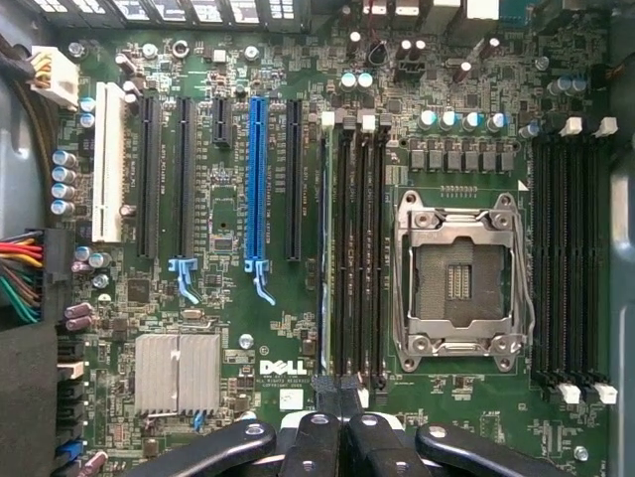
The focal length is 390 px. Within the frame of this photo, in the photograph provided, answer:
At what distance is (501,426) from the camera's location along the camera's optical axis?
22.6 centimetres

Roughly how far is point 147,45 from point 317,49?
0.098m

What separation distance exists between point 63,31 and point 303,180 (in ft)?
0.536

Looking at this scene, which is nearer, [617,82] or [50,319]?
[50,319]

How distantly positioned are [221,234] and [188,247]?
2.0 centimetres

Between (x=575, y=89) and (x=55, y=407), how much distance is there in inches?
13.09

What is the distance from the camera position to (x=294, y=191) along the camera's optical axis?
222 millimetres

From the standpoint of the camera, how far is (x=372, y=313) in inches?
8.76

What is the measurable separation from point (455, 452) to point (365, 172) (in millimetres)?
164

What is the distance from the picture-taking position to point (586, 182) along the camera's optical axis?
0.228 meters

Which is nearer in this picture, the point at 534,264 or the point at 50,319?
the point at 50,319

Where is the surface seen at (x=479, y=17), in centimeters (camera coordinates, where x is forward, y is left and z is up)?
(20.1, -8.5, 11.7)

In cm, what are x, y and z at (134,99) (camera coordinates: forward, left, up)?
(21.4, 10.0, 7.9)

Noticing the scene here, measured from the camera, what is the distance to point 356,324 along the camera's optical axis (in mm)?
222

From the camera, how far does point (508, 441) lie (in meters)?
0.226

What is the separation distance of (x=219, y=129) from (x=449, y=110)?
0.439 ft

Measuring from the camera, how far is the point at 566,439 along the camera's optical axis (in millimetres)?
228

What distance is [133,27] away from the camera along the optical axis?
0.736ft

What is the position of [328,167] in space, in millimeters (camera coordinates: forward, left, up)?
(220, -7, 42)

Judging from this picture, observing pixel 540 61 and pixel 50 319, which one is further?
pixel 540 61

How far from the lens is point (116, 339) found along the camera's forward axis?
0.220 meters
